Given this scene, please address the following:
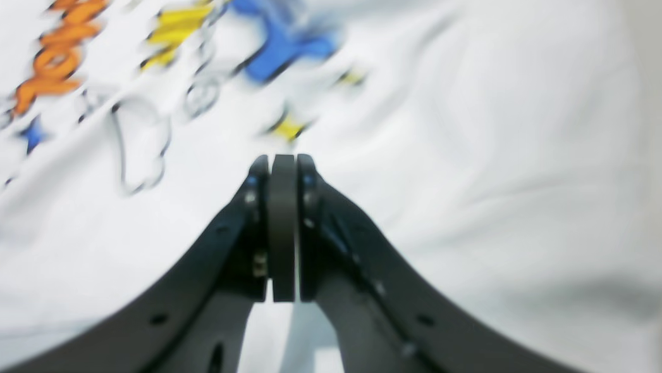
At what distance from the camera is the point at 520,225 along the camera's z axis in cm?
16.0

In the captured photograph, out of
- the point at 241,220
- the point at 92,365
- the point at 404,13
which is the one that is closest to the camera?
the point at 92,365

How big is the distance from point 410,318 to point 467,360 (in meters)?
0.01

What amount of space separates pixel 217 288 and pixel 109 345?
2.2cm

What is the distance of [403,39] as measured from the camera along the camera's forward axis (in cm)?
20.6

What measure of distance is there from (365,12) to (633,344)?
0.21 meters

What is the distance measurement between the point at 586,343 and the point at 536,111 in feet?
0.35

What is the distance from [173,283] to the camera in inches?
2.60

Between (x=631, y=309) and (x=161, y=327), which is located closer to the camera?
(x=161, y=327)

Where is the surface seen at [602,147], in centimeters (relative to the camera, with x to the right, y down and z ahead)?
(12.6, -1.8, 16.8)

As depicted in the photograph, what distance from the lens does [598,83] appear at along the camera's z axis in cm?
18.0

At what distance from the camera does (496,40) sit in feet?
0.65

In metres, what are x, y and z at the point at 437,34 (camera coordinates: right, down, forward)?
(0.060, -0.087, 0.204)

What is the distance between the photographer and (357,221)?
89 millimetres

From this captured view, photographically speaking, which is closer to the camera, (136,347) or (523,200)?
(136,347)

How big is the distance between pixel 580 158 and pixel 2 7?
424 mm

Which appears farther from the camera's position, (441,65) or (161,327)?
(441,65)

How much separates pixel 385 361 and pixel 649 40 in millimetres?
218

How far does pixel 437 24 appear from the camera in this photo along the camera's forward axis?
20.6 centimetres

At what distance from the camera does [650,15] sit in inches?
7.40

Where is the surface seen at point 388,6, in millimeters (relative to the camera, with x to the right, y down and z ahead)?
(34, -108, 213)

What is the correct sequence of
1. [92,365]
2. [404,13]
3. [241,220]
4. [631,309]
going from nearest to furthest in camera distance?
[92,365], [241,220], [631,309], [404,13]

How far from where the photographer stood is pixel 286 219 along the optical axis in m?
0.10
